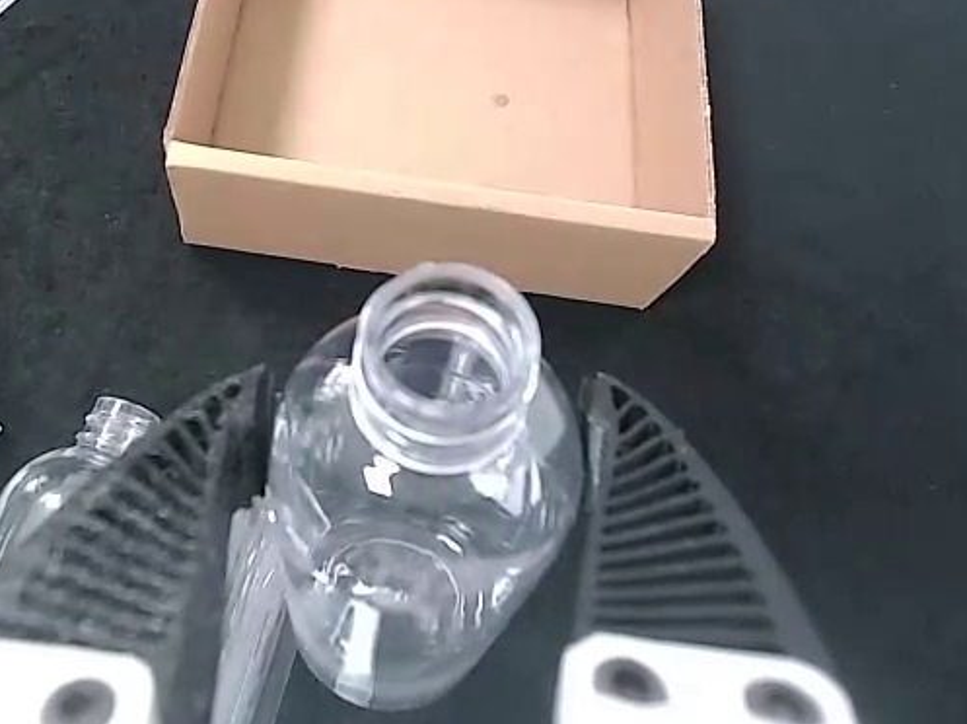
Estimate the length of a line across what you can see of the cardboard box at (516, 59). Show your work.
Physical size: about 14.9 cm
Endpoints: (195, 12), (707, 88)
Size in pixels = sqrt((707 - 195)^2 + (88 - 12)^2) = 518 px
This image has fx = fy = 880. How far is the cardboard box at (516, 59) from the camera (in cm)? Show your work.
Depth = focal length * physical size / size in pixels = 880 * 14.9 / 518 = 25.3 cm
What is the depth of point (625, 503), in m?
0.102
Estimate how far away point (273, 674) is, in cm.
21.8
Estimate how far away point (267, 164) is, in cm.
23.1
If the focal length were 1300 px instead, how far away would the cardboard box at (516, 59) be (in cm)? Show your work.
Depth = focal length * physical size / size in pixels = 1300 * 14.9 / 518 = 37.4 cm
